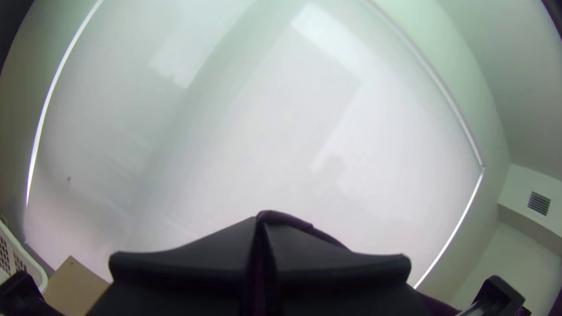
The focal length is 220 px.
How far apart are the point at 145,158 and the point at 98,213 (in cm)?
27.2

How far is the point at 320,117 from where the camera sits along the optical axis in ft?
2.02

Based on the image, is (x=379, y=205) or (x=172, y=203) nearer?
(x=172, y=203)

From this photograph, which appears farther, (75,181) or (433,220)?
(433,220)

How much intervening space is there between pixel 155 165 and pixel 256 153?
28.7cm

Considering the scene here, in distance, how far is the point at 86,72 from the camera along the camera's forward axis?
0.44m

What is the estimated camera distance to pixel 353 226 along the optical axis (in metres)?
0.69

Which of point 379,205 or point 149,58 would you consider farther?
point 379,205

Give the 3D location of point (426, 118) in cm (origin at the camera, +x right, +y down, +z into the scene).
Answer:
(56.9, -15.6, 70.3)

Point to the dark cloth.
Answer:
(299, 224)

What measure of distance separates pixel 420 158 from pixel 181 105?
0.84 meters

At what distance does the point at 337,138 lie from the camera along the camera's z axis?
63.3 cm

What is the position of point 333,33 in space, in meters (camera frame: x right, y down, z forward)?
(0.173, -0.390, 0.591)

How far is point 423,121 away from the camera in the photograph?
2.299ft

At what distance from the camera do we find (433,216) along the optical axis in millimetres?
788

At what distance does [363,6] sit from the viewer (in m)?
0.60

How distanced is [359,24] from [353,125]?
14.01 inches

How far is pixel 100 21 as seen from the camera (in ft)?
1.40
